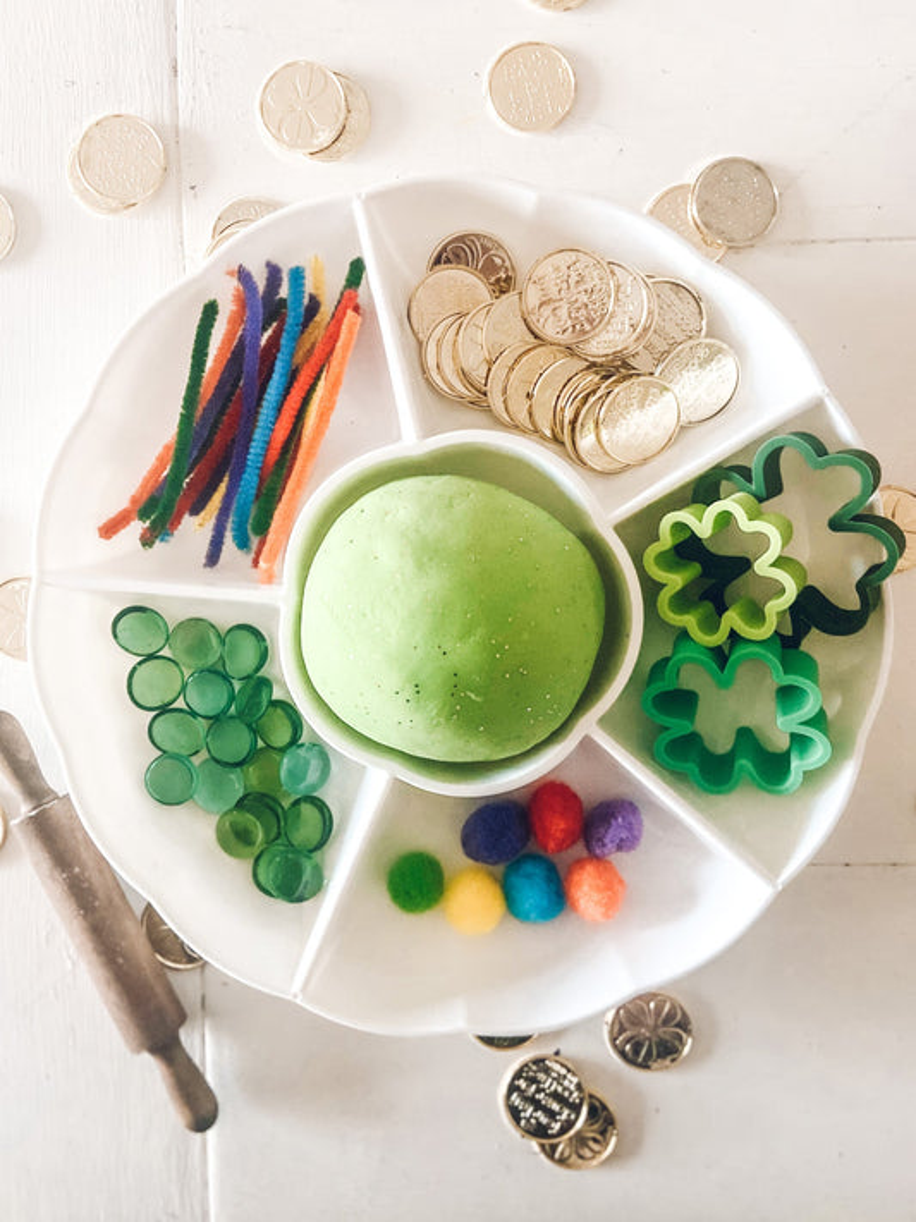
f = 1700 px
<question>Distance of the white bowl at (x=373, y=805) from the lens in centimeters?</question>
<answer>59.4 cm</answer>
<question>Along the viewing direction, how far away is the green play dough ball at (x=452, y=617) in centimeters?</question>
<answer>54.8 cm</answer>
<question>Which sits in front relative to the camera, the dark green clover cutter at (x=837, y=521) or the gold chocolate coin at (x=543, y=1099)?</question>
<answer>The dark green clover cutter</answer>
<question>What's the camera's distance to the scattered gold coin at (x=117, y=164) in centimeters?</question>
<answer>66.3 cm</answer>
